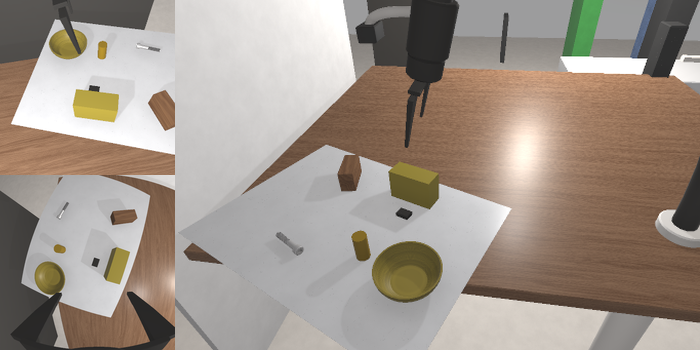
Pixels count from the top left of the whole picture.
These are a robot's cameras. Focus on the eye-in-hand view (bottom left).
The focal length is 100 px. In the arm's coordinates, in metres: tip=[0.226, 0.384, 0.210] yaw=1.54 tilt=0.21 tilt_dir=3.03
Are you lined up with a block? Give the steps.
Block: pixel (95, 262)
Spot straight below the gripper: (93, 272)
Gap right in the image ≈ 0.010 m
Gap up in the image ≈ 0.039 m
Image right, in the arm's axes = (cos(yaw), sin(yaw)) = (cos(1.54), sin(1.54)) = (0.031, 1.000)
Image up, in the arm's axes = (-sin(yaw), cos(yaw)) = (-1.000, 0.031)
Move = gap right × image right + gap up × image up = 0.010 × (0.031, 1.000) + 0.039 × (-1.000, 0.031) = (-0.039, 0.011) m
New position = tip + move = (0.226, 0.384) + (-0.039, 0.011) = (0.187, 0.395) m
Length of the move = √((-0.039)² + 0.011²) = 0.041 m
Lined up (within 0.02 m)? 0.041 ≥ 0.02, so no
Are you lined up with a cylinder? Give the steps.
Cylinder: pixel (59, 249)
Spot straight below the gripper: (93, 272)
Gap right in the image ≈ -0.106 m
Gap up in the image ≈ 0.084 m
Image right, in the arm's axes = (cos(yaw), sin(yaw)) = (cos(1.54), sin(1.54)) = (0.031, 1.000)
Image up, in the arm's axes = (-sin(yaw), cos(yaw)) = (-1.000, 0.031)
Move = gap right × image right + gap up × image up = -0.106 × (0.031, 1.000) + 0.084 × (-1.000, 0.031) = (-0.087, -0.103) m
New position = tip + move = (0.226, 0.384) + (-0.087, -0.103) = (0.139, 0.281) m
Length of the move = √((-0.087)² + (-0.103)²) = 0.135 m
Lined up (within 0.02 m)? 0.135 ≥ 0.02, so no
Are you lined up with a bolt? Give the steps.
Bolt: pixel (62, 211)
Spot straight below the gripper: (93, 272)
Gap right in the image ≈ -0.113 m
Gap up in the image ≈ 0.235 m
Image right, in the arm's axes = (cos(yaw), sin(yaw)) = (cos(1.54), sin(1.54)) = (0.031, 1.000)
Image up, in the arm's axes = (-sin(yaw), cos(yaw)) = (-1.000, 0.031)
Move = gap right × image right + gap up × image up = -0.113 × (0.031, 1.000) + 0.235 × (-1.000, 0.031) = (-0.239, -0.106) m
New position = tip + move = (0.226, 0.384) + (-0.239, -0.106) = (-0.013, 0.278) m
Length of the move = √((-0.239)² + (-0.106)²) = 0.261 m
Lined up (within 0.02 m)? 0.261 ≥ 0.02, so no
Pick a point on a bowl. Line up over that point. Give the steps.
Bowl: pixel (49, 277)
Spot straight below the gripper: (93, 272)
Gap right in the image ≈ -0.166 m
Gap up in the image ≈ -0.020 m
Image right, in the arm's axes = (cos(yaw), sin(yaw)) = (cos(1.54), sin(1.54)) = (0.031, 1.000)
Image up, in the arm's axes = (-sin(yaw), cos(yaw)) = (-1.000, 0.031)
Move = gap right × image right + gap up × image up = -0.166 × (0.031, 1.000) + (-0.020) × (-1.000, 0.031) = (0.015, -0.167) m
New position = tip + move = (0.226, 0.384) + (0.015, -0.167) = (0.241, 0.217) m
Length of the move = √(0.015² + (-0.167)²) = 0.168 m
Lined up to begin with (within 0.02 m)? 0.168 ≥ 0.02, so no
